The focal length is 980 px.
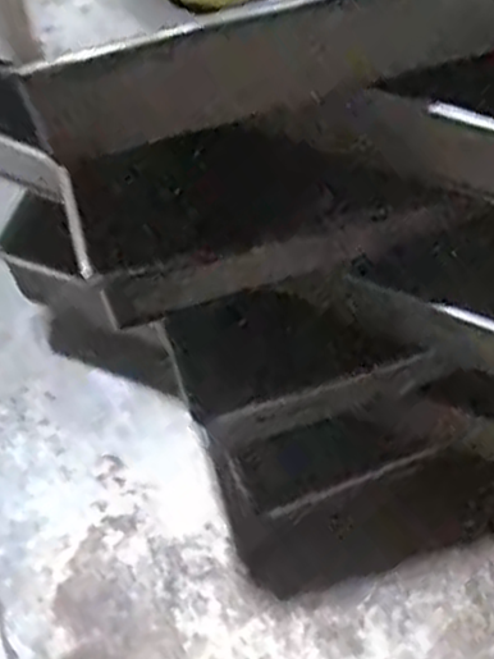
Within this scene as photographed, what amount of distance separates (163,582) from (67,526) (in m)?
0.083

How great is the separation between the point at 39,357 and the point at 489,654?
407 mm

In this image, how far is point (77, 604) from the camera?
69.5 centimetres

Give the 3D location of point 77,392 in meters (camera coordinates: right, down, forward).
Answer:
(-0.133, 0.049, 0.784)

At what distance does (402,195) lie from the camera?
0.465 meters

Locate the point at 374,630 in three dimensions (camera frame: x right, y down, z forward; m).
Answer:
(0.085, 0.200, 0.659)

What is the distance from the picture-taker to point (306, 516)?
0.659 metres

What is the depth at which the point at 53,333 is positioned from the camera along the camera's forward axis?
80.4cm

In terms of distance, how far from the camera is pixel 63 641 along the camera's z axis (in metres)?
0.684

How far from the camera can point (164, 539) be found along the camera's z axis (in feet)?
2.327

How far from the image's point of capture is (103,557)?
27.89 inches

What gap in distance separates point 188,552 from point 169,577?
22 mm

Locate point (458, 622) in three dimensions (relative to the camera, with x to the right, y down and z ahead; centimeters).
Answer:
(14.2, 19.7, 65.9)

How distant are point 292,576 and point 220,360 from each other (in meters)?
0.209

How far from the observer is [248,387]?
55.5 cm

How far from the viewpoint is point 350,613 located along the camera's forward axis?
66.8 centimetres

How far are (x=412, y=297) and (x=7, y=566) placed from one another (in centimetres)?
37.9

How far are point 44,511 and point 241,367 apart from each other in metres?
0.256
